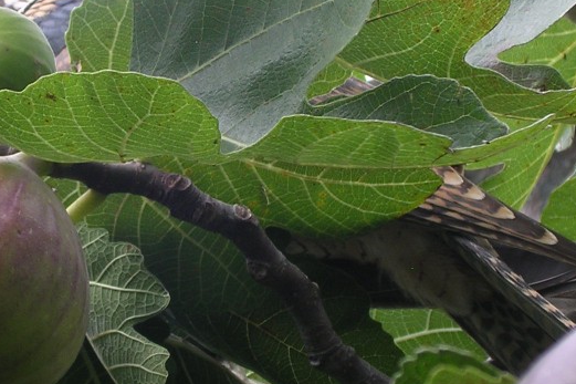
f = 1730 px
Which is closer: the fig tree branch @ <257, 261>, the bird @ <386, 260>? The fig tree branch is the nearer one.
